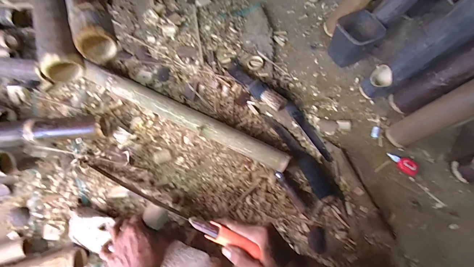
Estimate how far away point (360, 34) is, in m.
0.692
